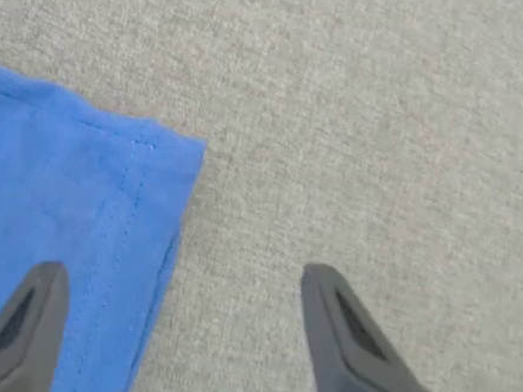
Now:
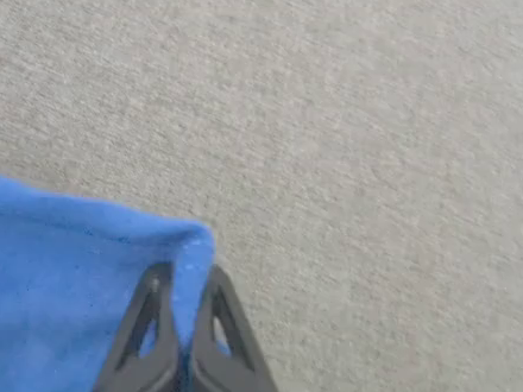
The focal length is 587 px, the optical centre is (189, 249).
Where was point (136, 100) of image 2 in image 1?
[150, 17]
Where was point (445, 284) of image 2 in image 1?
[461, 225]
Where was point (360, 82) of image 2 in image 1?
out of view
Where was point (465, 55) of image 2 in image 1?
out of view
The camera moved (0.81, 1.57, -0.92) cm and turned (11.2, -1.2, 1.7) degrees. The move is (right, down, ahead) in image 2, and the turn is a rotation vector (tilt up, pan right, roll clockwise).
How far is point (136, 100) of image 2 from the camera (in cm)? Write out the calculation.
Match in image 1: (150, 17)
Lens distortion: small
Without the rotation = (150, 17) rotated by (-11.2, 1.2, -1.7) degrees = (159, 143)
Parallax in y = 143 - 100 = 43 px
Pixels from centre = 143 - 249 = -106 px
Depth = (focal length × move down - pixels from centre × move ahead) / parallax = (587 × 1.57 - (-106) × (-0.92)) / 43 = (921.59 - 97.52) / 43 = 824.07 / 43 = 19.2 cm
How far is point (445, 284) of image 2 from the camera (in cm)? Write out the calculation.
Match in image 1: (461, 225)
Lens distortion: small
Without the rotation = (461, 225) rotated by (-11.2, 1.2, -1.7) degrees = (480, 332)
Parallax in y = 332 - 284 = 48 px
Pixels from centre = 332 - 249 = 83 px
Depth = (focal length × move down - pixels from centre × move ahead) / parallax = (587 × 1.57 - 83 × (-0.92)) / 48 = (921.59 - (-76.36)) / 48 = 997.95 / 48 = 20.8 cm
